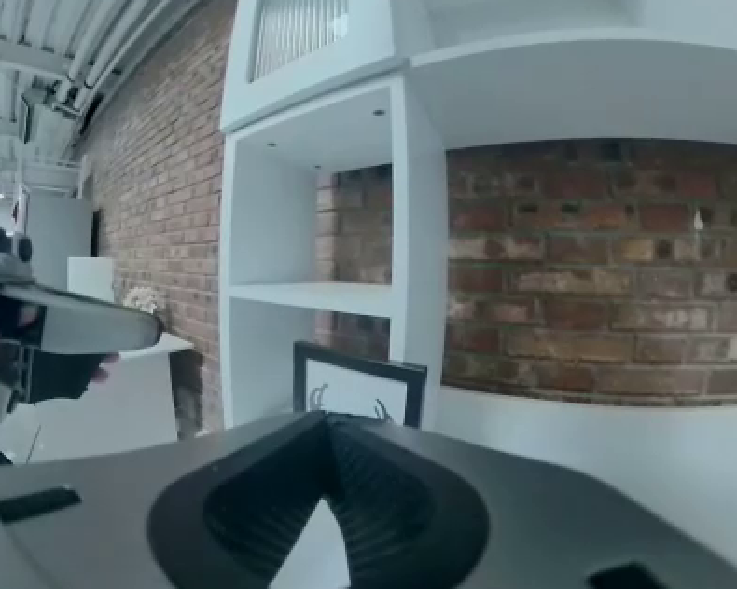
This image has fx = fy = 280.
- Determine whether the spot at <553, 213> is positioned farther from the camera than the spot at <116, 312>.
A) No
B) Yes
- B) Yes
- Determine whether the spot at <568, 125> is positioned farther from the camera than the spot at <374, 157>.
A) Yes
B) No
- B) No
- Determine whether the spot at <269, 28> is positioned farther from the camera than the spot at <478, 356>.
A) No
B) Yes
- A) No
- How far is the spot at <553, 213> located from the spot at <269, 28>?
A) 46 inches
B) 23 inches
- B) 23 inches
